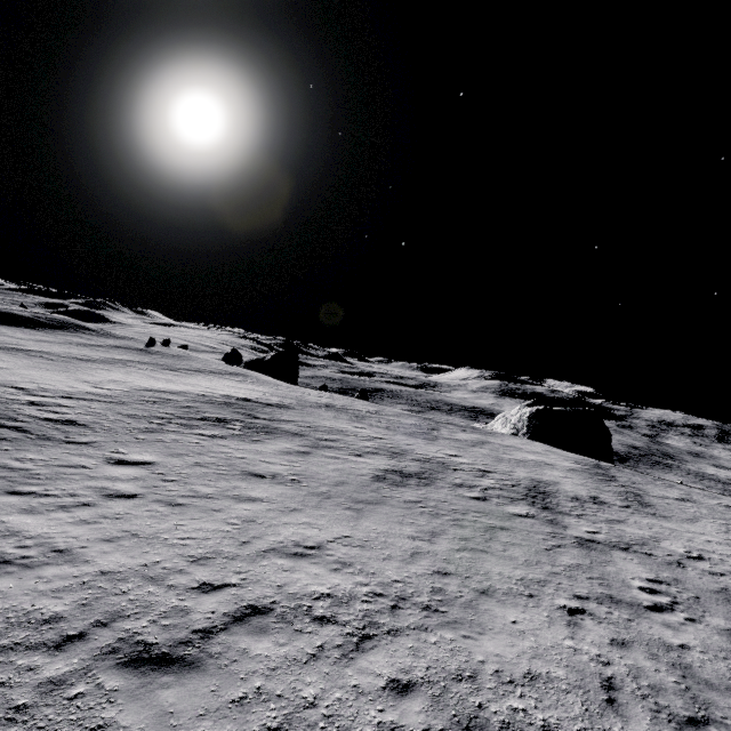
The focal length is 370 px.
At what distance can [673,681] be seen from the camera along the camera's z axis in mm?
7434

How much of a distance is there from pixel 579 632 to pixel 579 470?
78.3 ft

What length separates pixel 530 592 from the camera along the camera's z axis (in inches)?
387

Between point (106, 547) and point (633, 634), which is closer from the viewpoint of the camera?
point (106, 547)

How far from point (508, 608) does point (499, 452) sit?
2251 centimetres

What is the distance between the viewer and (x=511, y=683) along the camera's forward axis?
6543mm

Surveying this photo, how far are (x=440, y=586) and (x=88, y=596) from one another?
753 cm

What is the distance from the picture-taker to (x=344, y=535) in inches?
436

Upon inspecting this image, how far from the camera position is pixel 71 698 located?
483 centimetres

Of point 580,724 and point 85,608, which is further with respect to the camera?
point 85,608

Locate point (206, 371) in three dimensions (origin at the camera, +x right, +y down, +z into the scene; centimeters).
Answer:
(-2046, 81, 4694)

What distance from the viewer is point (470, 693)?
20.2ft

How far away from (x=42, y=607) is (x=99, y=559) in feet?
5.10

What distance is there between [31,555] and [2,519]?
198cm

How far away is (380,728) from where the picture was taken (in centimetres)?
525

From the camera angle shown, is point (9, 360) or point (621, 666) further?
point (9, 360)

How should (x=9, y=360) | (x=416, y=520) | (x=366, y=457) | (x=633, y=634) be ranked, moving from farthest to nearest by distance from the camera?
(x=9, y=360) → (x=366, y=457) → (x=416, y=520) → (x=633, y=634)

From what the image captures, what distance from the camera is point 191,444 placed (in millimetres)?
17047

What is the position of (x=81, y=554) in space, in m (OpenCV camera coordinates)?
(-6.07, 4.04, 7.81)

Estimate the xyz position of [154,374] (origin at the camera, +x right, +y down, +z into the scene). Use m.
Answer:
(-21.17, 0.86, 36.72)

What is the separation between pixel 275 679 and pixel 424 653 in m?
2.79

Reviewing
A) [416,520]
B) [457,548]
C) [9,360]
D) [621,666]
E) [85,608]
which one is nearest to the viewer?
[85,608]

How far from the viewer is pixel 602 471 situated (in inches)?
1191
